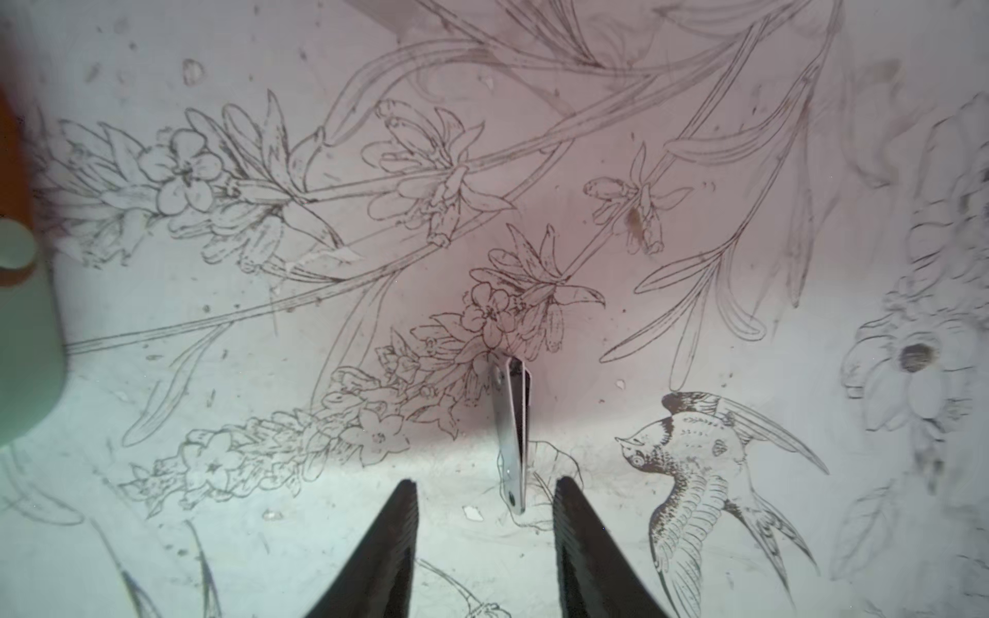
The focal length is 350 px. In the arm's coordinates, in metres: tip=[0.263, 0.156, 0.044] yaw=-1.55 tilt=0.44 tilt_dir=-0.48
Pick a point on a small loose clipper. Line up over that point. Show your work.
Small loose clipper: at (511, 434)
Where the gripper would land: (467, 438)
Gap right in the picture ≈ 0.016 m
Gap up in the picture ≈ 0.002 m
Picture right, in the arm's axes = (cos(yaw), sin(yaw)) = (cos(-1.55), sin(-1.55)) = (0.021, -1.000)
Picture up, in the arm's axes = (-sin(yaw), cos(yaw)) = (1.000, 0.021)
Move = gap right × picture right + gap up × picture up = 0.016 × (0.021, -1.000) + 0.002 × (1.000, 0.021) = (0.002, -0.016) m
Goal = tip + move = (0.263, 0.156) + (0.002, -0.016) = (0.265, 0.140) m
Distance to move = √(0.002² + (-0.016)²) = 0.016 m
Lined up before moving (within 0.02 m)? 0.016 < 0.02, so yes
